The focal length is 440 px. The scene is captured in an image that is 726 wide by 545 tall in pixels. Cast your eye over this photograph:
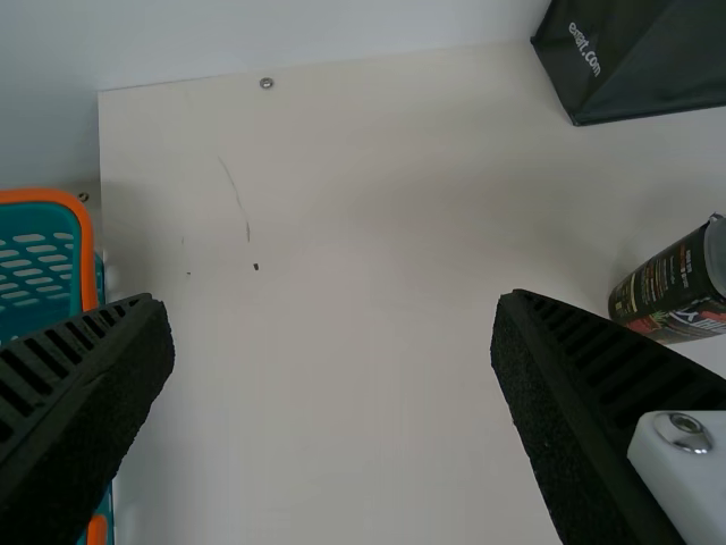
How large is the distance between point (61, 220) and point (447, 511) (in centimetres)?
38.6

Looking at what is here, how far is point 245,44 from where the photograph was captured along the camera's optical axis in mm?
439

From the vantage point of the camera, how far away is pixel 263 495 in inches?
12.86

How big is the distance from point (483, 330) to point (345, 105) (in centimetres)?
26.8

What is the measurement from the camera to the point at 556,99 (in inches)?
19.14

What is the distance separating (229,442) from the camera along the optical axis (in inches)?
13.32

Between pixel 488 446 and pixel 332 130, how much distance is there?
32.6 centimetres

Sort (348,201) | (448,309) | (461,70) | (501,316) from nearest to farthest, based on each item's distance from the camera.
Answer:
(501,316)
(448,309)
(348,201)
(461,70)

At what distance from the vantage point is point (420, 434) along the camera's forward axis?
350 mm

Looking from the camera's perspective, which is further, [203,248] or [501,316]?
[203,248]

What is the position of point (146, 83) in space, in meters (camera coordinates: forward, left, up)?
(0.451, 0.222, 0.187)

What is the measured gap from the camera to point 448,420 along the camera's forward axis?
0.355 meters

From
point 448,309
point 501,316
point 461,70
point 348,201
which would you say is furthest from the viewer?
point 461,70

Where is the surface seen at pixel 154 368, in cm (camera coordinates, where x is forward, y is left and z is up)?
(10.6, 5.0, -2.5)

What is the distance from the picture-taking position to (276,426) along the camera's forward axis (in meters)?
0.345

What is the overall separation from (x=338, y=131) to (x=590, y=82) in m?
0.259

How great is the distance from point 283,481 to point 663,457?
319mm

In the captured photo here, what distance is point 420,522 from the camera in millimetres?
327

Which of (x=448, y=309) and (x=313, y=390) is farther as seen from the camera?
(x=448, y=309)

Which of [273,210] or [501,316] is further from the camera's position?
[273,210]

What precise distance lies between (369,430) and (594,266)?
0.847 feet

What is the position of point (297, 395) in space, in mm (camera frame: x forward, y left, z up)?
(354, 52, -104)

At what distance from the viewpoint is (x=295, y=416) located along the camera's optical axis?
348mm
